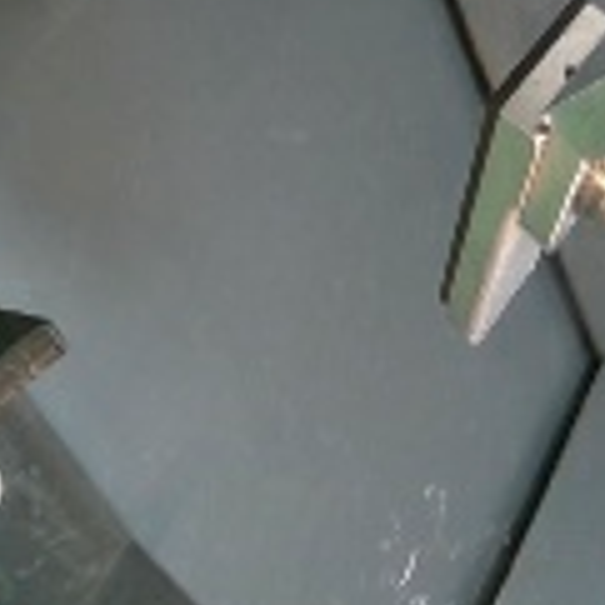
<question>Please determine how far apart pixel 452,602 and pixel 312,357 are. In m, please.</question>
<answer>0.114</answer>
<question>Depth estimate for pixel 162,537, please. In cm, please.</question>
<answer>25.3</answer>
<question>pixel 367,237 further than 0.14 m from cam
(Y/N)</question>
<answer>Y</answer>
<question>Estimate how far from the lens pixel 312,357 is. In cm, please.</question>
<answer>29.0</answer>
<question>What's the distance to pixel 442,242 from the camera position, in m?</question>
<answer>0.332</answer>
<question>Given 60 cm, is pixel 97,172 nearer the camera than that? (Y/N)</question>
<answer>Y</answer>
